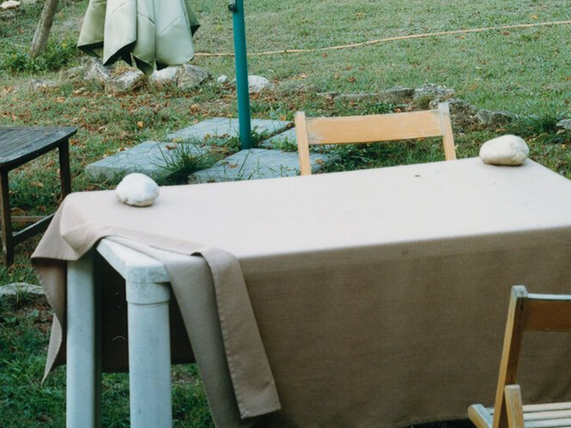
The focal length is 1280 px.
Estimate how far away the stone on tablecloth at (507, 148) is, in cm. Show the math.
Edge pixels: (479, 150), (529, 150)
Physical span: about 15.1 cm
Span in the image = 529 - 479 = 50 px
Distance = focal length * physical span / span in the image = 1280 * 15.1 / 50 = 386.6 cm
